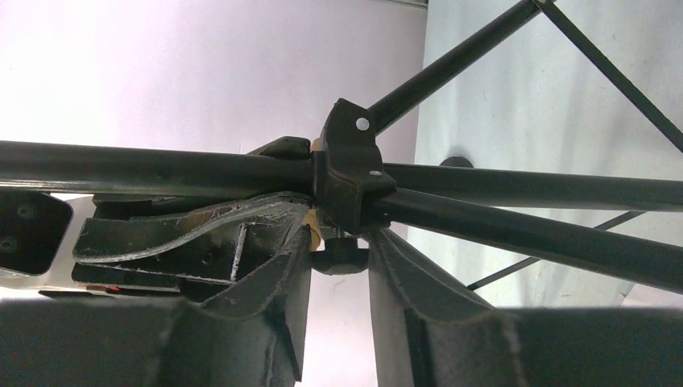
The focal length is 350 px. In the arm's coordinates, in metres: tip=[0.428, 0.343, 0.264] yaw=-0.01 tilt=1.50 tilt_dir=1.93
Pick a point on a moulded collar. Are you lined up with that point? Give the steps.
Moulded collar: at (350, 165)
Going straight down, the gripper lands at: (340, 232)
Gap right in the image ≈ 0.021 m
Gap up in the image ≈ 0.023 m
Image right, in the arm's axes = (cos(yaw), sin(yaw)) = (cos(-0.01), sin(-0.01)) = (1.000, -0.010)
Image up, in the arm's axes = (-sin(yaw), cos(yaw)) = (0.010, 1.000)
Move = gap right × image right + gap up × image up = 0.021 × (1.000, -0.010) + 0.023 × (0.010, 1.000) = (0.021, 0.023) m
Goal = tip + move = (0.428, 0.343) + (0.021, 0.023) = (0.449, 0.366) m
Distance to move = √(0.021² + 0.023²) = 0.031 m
Lined up (within 0.02 m)? 0.031 ≥ 0.02, so no
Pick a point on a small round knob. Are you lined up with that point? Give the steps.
Small round knob: at (338, 260)
Going straight down, the gripper lands at: (340, 232)
Gap right in the image ≈ 0.002 m
Gap up in the image ≈ -0.012 m
Image right, in the arm's axes = (cos(yaw), sin(yaw)) = (cos(-0.01), sin(-0.01)) = (1.000, -0.010)
Image up, in the arm's axes = (-sin(yaw), cos(yaw)) = (0.010, 1.000)
Move = gap right × image right + gap up × image up = 0.002 × (1.000, -0.010) + (-0.012) × (0.010, 1.000) = (0.002, -0.012) m
Goal = tip + move = (0.428, 0.343) + (0.002, -0.012) = (0.430, 0.331) m
Distance to move = √(0.002² + (-0.012)²) = 0.012 m
Lined up (within 0.02 m)? 0.012 < 0.02, so yes
